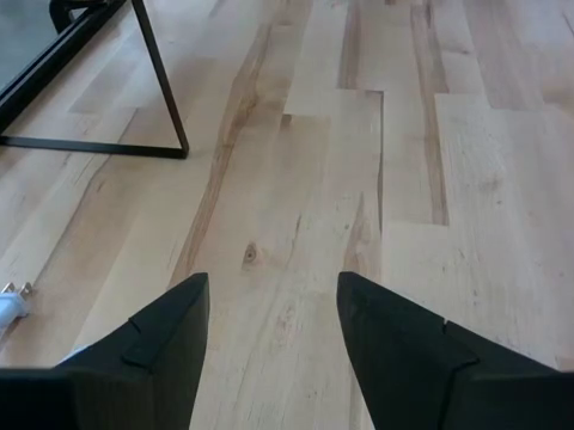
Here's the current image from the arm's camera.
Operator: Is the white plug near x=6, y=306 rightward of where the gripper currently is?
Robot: No.
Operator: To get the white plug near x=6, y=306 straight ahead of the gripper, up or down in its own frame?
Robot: Down.
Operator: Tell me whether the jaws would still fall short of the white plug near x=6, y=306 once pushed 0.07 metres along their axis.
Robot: Yes.
